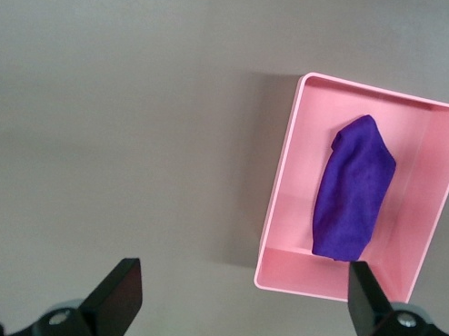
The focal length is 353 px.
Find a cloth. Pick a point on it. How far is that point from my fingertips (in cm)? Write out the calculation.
Where the fingertips would meet: at (249, 268), depth ~ 16.4 cm
Cloth: at (353, 188), depth ~ 56.2 cm
Ahead = object depth - fingertip depth = 56.2 - 16.4 = 39.8 cm
Right of the fingertips ~ 14.1 cm
Down from the fingertips ~ 1.7 cm
Straight-line distance = sqrt(ahead**2 + right**2 + down**2) = sqrt(39.8**2 + 14.1**2 + 1.7**2) = 42.3 cm
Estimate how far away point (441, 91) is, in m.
0.555
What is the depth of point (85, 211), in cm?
57.7
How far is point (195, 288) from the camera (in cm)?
62.4
